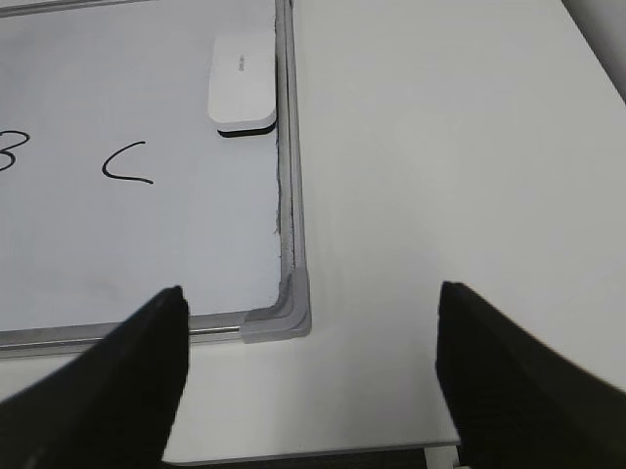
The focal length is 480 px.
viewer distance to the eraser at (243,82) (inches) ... 17.2
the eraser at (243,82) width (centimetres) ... 6.3
